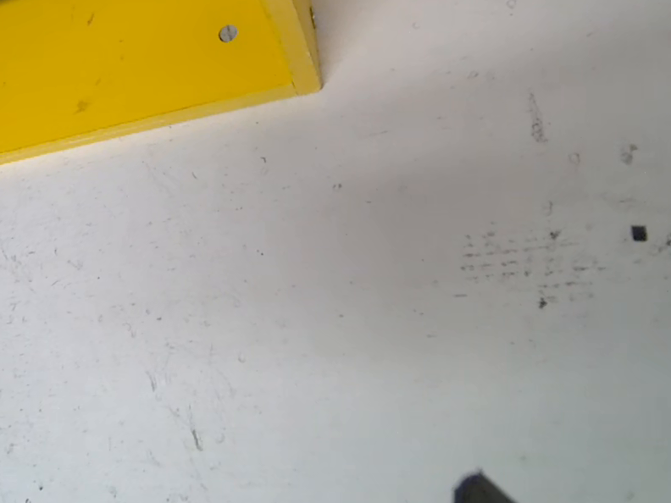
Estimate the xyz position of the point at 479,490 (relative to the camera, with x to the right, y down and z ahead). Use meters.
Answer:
(0.020, 0.034, 0.102)

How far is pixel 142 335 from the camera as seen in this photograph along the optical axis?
0.267 metres

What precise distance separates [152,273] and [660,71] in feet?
0.749

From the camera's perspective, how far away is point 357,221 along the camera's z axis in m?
0.266

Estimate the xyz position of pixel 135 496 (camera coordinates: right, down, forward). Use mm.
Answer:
(-89, 102, 253)

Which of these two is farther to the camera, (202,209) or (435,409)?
(202,209)

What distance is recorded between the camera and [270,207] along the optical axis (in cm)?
27.3

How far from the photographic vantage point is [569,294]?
25.0 centimetres

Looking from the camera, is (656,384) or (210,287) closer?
(656,384)

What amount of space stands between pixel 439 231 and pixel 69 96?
0.203m

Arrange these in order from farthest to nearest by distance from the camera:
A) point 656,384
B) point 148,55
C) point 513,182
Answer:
point 148,55, point 513,182, point 656,384

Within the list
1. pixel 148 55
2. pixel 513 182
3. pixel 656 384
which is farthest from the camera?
pixel 148 55

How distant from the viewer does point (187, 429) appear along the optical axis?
25.6cm

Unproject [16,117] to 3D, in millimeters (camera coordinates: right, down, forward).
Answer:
(-183, -72, 293)

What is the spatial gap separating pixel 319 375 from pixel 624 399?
0.344ft

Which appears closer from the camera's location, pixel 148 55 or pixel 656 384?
pixel 656 384

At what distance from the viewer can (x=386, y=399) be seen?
0.819ft

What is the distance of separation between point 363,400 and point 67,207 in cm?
17.5

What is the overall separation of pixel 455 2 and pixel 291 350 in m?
0.169

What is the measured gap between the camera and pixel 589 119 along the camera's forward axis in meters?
0.262

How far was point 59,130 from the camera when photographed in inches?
11.27

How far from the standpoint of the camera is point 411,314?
0.255 metres

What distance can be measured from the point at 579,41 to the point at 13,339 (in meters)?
0.297
